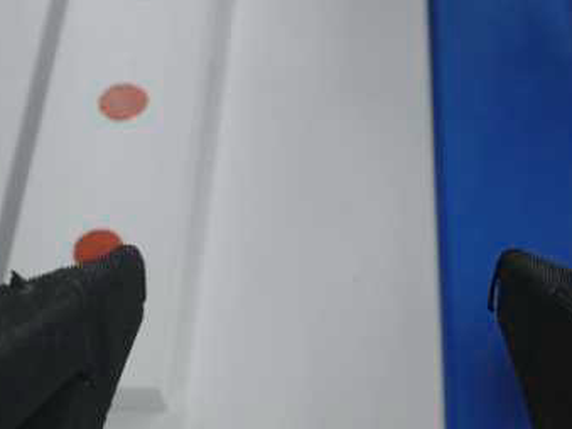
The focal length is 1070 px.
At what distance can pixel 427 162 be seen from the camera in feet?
1.247

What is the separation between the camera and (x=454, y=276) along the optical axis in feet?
1.165

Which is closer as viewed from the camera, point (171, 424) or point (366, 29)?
point (171, 424)

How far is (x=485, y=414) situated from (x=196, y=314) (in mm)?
97

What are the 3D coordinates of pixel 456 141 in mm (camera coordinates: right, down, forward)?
(61, -26, 386)

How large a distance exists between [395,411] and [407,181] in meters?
0.087

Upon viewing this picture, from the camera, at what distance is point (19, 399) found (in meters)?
0.119

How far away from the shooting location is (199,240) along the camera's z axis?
364 mm

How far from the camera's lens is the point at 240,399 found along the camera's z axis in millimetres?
333

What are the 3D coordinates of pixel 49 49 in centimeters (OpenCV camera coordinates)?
(-9.1, -6.4, 41.9)

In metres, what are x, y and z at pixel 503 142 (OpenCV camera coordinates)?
(0.078, -0.026, 0.385)

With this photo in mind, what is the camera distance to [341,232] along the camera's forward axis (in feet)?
1.201

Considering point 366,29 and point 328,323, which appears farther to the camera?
point 366,29

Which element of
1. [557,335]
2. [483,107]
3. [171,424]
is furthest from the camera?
[483,107]

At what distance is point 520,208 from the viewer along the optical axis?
36.9 cm

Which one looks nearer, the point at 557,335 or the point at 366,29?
the point at 557,335

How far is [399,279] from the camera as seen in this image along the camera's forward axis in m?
0.354

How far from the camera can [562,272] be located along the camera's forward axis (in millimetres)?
145

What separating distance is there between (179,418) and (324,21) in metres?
0.172

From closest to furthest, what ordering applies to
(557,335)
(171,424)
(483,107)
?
(557,335) → (171,424) → (483,107)

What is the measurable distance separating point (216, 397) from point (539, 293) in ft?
0.678

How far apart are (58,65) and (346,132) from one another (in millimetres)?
107

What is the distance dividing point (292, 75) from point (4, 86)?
0.359 feet
